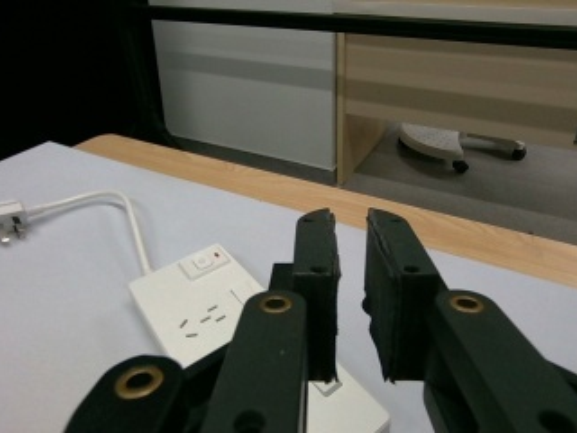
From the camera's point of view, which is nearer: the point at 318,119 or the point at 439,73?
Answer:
the point at 439,73
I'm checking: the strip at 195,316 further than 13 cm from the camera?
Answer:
yes
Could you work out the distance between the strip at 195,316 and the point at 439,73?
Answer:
127.0 cm
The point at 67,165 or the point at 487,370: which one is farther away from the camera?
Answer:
the point at 67,165
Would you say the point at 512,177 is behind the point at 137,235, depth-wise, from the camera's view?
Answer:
yes
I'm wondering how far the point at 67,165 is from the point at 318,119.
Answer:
111.0 cm
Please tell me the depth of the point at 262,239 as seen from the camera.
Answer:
40.8 cm
